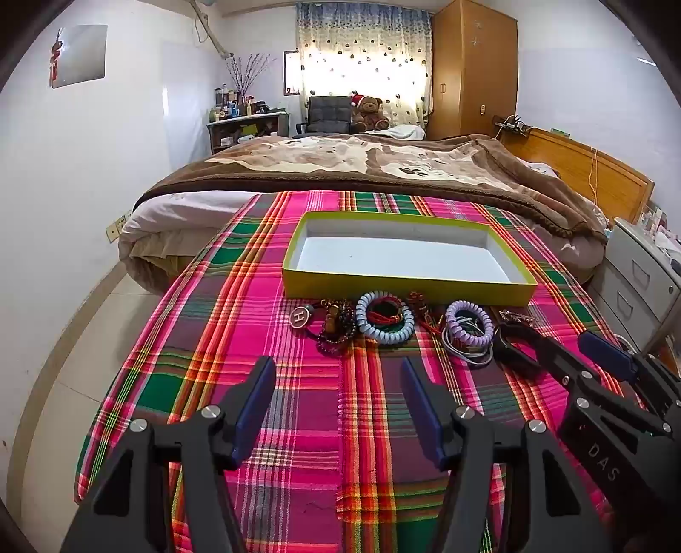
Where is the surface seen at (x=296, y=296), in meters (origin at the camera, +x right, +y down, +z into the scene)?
(-0.040, 0.003, 0.257)

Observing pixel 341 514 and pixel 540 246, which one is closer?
pixel 341 514

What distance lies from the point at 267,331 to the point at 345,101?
264.7 cm

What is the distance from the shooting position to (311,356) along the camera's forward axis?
0.21m

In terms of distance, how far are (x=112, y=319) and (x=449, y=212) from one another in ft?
4.47

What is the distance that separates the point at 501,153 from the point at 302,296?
66.48 inches

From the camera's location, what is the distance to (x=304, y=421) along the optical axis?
163 millimetres

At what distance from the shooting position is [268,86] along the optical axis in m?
2.02

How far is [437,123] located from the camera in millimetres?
1994

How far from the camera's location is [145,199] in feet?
2.03

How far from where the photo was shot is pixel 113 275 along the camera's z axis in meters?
1.05

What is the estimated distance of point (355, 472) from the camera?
0.13 metres

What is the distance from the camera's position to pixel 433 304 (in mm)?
256

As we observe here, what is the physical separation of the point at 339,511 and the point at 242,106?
2.98 meters

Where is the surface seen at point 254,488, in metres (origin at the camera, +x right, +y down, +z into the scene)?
(-0.050, 0.119, 0.121)

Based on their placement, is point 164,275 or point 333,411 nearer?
point 333,411

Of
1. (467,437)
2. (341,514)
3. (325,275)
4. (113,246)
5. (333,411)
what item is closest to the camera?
(467,437)

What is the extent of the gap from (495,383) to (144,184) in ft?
6.33

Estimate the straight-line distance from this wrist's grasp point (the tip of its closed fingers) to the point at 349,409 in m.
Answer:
0.06

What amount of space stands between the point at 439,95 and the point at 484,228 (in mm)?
2439

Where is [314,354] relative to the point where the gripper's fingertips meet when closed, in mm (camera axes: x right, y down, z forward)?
(-17, 16, 79)

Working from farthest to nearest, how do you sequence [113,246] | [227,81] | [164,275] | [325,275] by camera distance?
[227,81] > [113,246] > [164,275] > [325,275]

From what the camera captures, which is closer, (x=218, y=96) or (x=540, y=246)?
(x=540, y=246)

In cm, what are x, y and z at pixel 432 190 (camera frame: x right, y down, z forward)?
(25.0, -26.8, 61.2)

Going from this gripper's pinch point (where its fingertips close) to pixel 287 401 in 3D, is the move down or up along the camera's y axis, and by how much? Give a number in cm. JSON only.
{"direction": "down", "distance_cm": 4.3}

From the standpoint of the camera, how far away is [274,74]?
193.8cm

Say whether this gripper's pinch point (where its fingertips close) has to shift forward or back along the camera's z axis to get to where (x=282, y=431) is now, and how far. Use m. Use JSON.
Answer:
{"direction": "forward", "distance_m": 0.026}
